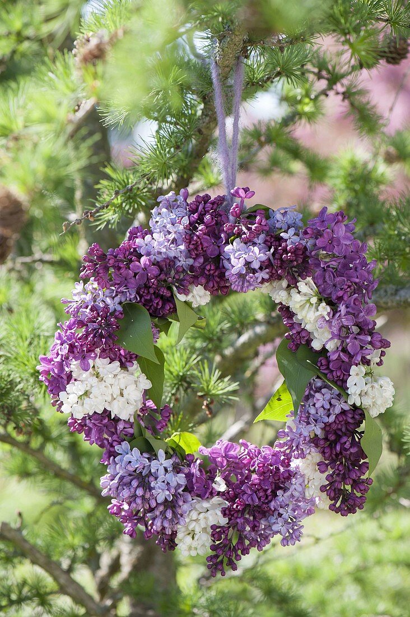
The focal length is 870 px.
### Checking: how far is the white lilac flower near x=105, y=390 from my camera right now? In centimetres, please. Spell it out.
seventy-five centimetres

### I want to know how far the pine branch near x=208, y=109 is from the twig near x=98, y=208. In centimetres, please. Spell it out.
fifteen centimetres

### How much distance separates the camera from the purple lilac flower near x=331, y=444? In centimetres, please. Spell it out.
seventy-six centimetres

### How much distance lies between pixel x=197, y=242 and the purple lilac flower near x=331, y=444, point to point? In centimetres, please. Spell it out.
twenty-one centimetres

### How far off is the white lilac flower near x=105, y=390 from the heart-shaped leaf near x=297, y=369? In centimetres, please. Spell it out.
seventeen centimetres

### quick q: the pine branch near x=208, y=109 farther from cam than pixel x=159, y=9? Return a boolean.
true

